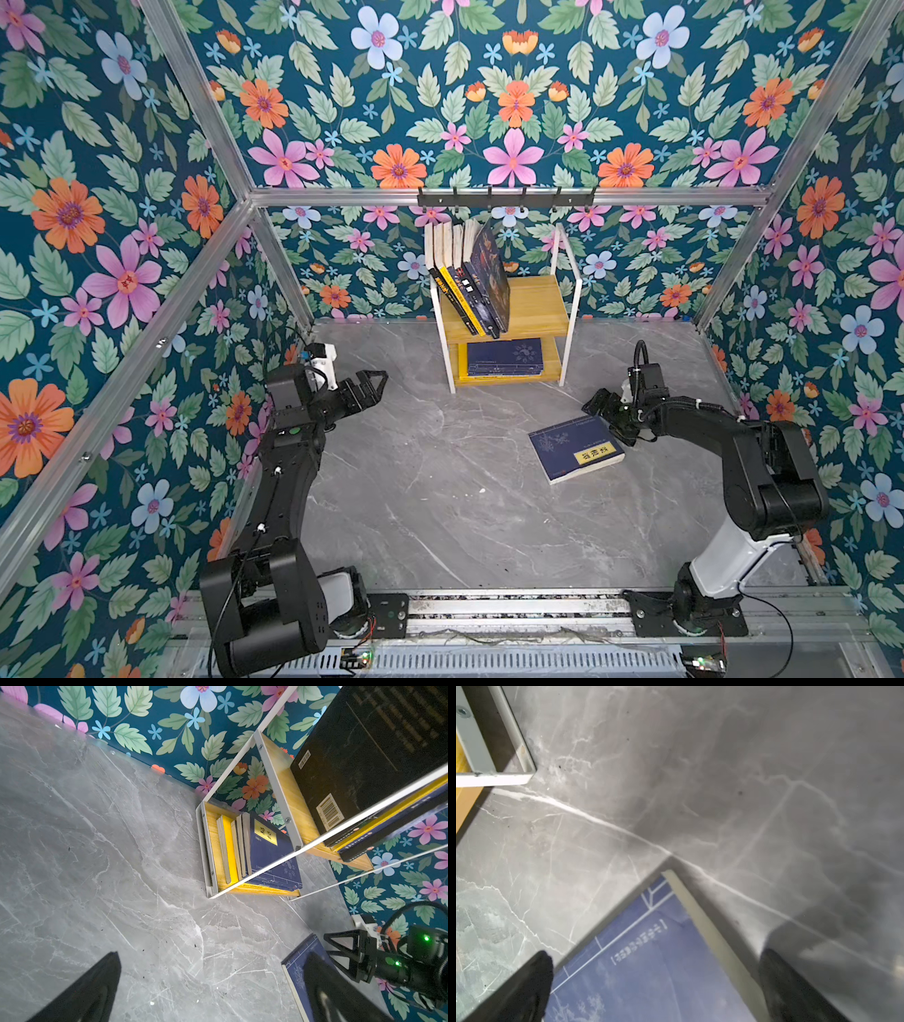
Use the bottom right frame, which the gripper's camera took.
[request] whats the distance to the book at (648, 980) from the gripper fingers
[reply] 1.6 in
